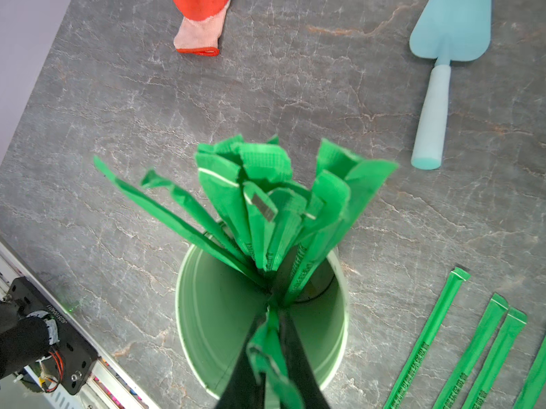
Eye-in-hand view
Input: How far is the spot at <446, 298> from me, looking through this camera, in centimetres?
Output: 24 cm
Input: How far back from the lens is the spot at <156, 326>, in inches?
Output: 13 in
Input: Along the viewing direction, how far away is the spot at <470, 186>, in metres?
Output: 0.24 m
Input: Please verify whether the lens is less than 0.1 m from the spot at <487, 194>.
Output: no
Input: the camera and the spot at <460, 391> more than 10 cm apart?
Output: yes
